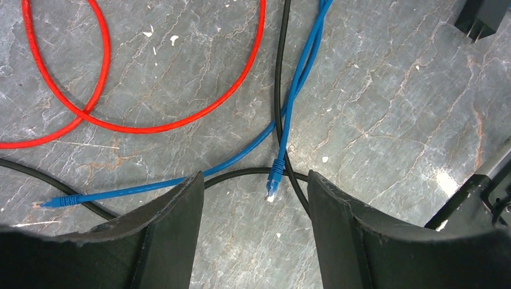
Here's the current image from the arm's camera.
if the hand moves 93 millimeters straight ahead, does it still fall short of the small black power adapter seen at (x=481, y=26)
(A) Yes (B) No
A
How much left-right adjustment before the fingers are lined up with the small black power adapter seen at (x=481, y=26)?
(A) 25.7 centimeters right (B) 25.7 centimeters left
A
